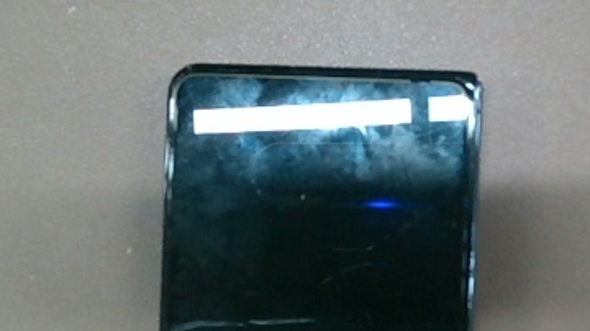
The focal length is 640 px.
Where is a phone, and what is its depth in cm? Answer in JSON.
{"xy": [318, 305], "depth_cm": 13.7}
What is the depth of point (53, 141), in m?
0.15
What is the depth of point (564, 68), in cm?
15.0
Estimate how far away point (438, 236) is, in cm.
13.7
